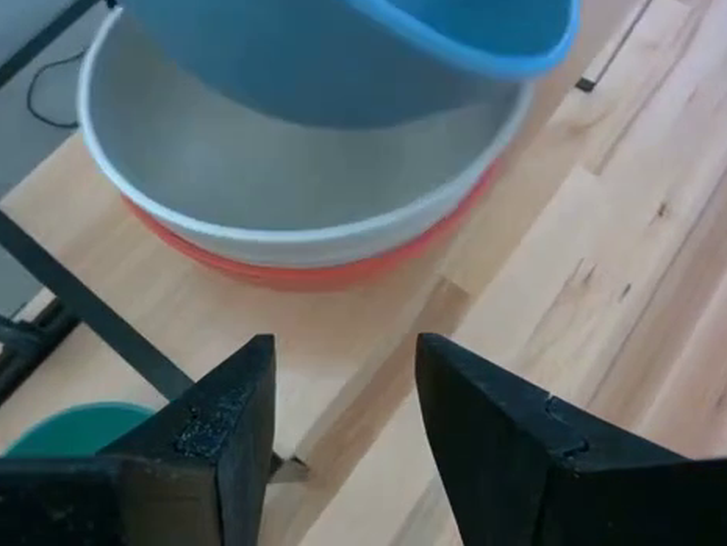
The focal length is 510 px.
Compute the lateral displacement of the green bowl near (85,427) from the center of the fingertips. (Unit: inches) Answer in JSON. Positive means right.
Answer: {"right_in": -6}
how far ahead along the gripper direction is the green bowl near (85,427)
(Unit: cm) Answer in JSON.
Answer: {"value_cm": 16}
